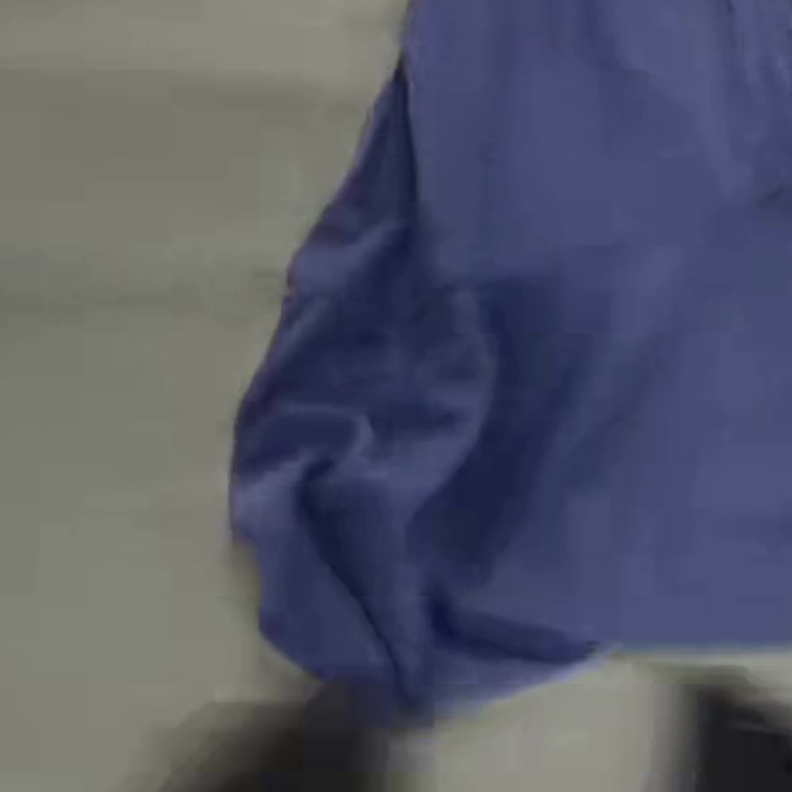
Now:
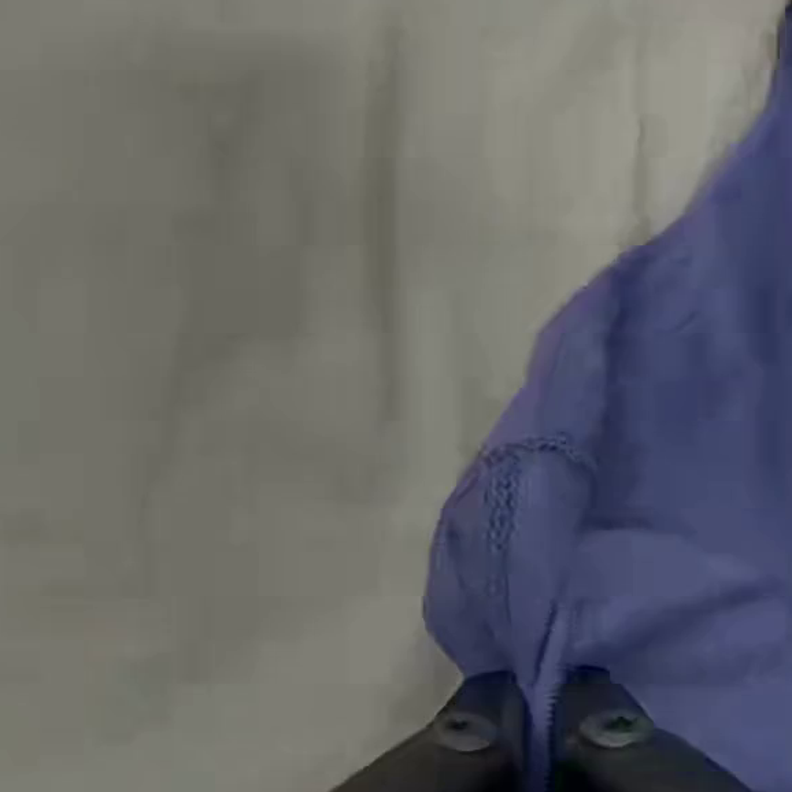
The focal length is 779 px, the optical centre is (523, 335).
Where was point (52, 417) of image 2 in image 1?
out of view
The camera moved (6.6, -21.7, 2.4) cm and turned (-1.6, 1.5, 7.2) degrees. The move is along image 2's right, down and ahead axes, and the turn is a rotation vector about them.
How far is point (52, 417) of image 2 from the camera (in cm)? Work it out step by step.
Same point in image 1: out of view, so can't triangulate
Depth by eye ≈ 22.9 cm
